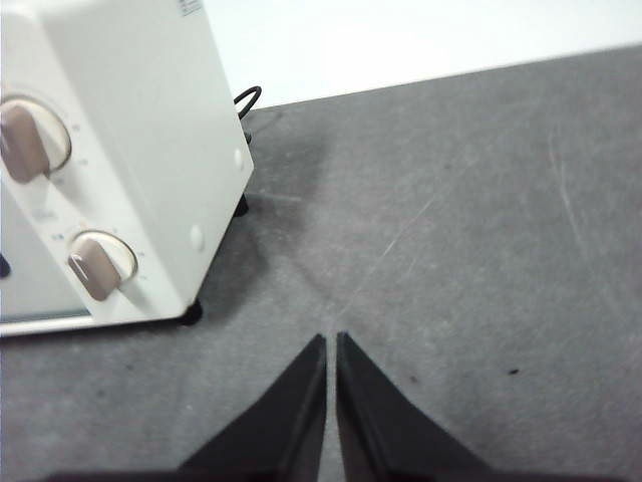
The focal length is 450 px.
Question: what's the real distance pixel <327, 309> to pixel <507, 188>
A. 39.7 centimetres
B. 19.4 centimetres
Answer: B.

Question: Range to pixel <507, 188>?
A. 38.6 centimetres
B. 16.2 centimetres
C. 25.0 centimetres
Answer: A.

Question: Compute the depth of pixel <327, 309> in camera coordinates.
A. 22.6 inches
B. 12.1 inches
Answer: B.

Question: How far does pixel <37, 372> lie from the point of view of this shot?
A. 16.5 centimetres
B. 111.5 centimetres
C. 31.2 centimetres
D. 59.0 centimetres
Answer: C.

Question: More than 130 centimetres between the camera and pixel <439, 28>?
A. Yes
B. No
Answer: B.

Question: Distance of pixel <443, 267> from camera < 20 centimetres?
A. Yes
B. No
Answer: B.

